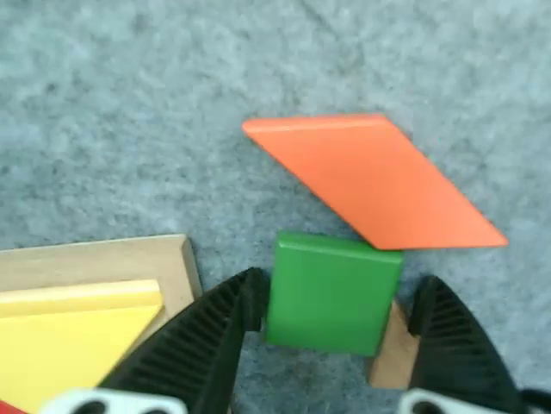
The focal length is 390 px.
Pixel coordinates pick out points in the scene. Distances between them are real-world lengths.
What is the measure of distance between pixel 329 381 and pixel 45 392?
96 mm

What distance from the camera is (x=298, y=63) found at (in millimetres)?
95

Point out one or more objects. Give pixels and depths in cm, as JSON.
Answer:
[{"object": "orange parallelogram", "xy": [374, 181], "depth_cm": 9.7}, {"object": "yellow triangle", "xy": [70, 341], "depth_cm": 12.1}, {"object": "green square", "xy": [331, 294], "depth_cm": 11.0}]

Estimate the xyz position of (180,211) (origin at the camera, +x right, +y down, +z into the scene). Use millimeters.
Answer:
(-30, 1, 113)

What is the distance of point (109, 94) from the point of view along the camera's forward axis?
9.9cm

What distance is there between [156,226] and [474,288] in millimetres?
99

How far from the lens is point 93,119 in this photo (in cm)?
10.2

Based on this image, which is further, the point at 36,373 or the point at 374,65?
the point at 36,373

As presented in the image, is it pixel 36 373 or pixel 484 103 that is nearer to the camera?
pixel 484 103

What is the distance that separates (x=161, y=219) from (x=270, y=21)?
0.061m

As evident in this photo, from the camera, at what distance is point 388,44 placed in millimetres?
93

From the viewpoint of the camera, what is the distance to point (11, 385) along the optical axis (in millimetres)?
129

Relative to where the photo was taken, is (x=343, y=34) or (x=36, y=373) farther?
(x=36, y=373)

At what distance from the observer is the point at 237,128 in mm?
102

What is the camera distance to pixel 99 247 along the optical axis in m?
0.112

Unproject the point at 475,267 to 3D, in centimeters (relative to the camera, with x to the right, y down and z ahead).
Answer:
(5.7, 1.8, 11.7)

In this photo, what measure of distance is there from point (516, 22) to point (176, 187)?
0.310 ft

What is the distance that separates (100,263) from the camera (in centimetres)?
11.0
